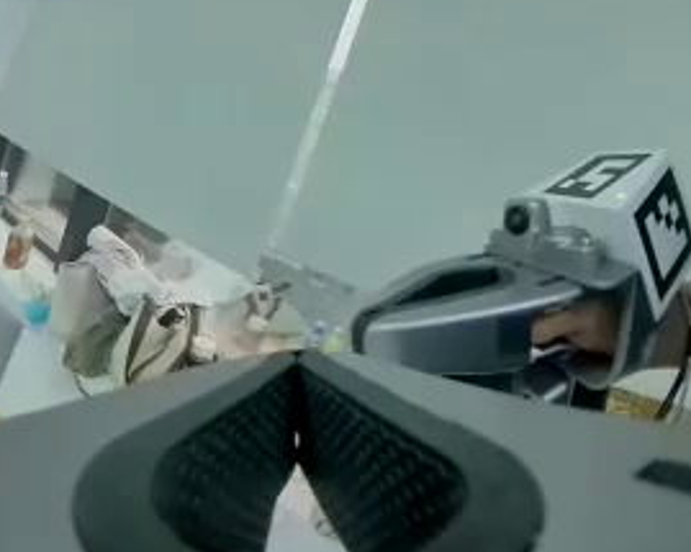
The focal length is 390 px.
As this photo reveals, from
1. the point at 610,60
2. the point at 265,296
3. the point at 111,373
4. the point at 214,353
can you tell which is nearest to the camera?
the point at 610,60

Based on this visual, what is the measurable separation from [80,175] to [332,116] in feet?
3.232

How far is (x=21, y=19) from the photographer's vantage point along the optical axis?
1.235 metres

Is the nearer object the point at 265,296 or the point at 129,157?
the point at 129,157

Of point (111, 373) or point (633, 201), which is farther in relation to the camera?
point (111, 373)

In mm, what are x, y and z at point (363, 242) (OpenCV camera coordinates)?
(45, -81, 970)

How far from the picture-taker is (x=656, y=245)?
176 millimetres

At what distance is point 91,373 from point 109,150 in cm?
75.6

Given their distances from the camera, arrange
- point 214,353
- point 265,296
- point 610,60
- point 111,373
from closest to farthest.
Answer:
point 610,60 < point 111,373 < point 214,353 < point 265,296

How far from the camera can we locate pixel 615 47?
0.756 metres

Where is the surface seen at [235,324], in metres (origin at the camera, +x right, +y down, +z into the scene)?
(-0.394, 0.186, 1.403)

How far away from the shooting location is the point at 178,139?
3.546 ft

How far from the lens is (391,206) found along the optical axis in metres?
0.942

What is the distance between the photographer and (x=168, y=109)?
108.0 centimetres

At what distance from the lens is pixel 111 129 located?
114.8 centimetres

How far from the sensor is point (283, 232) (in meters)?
1.020

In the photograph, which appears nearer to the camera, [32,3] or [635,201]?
[635,201]

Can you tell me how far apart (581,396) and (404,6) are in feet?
3.335

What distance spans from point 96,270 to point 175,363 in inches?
14.31

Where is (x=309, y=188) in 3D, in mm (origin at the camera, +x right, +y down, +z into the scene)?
(-92, -225, 989)

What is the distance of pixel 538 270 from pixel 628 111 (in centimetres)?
89.3

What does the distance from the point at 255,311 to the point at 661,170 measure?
56.35 inches

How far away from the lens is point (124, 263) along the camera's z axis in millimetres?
1085
